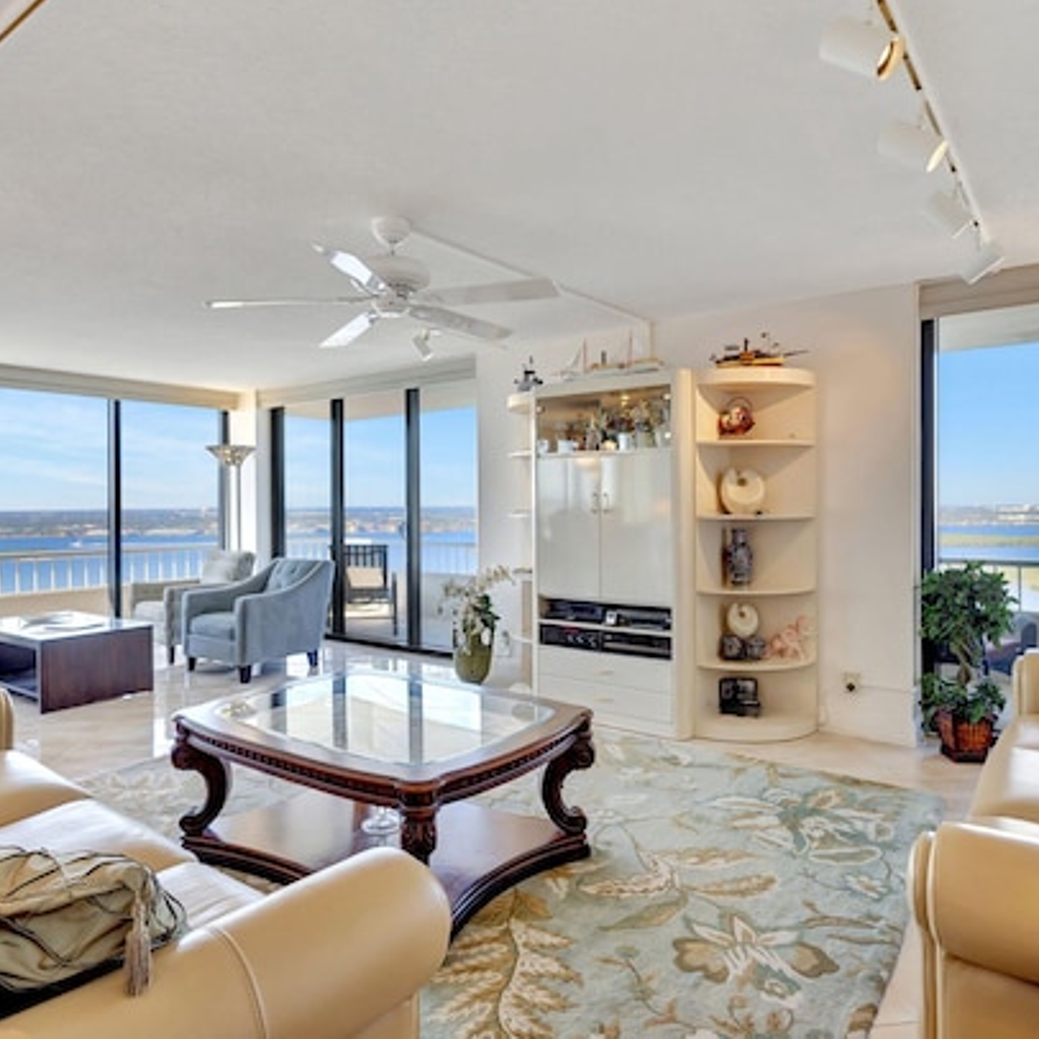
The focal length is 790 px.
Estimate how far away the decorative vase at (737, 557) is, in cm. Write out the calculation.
Edge pixels: (735, 527), (737, 587)
Physical size: about 33.2 cm
Size in pixels = sqrt((737 - 735)^2 + (587 - 527)^2) = 60 px
Distance from the camera = focal length * physical size / size in pixels = 790 * 33.2 / 60 = 437.1 cm
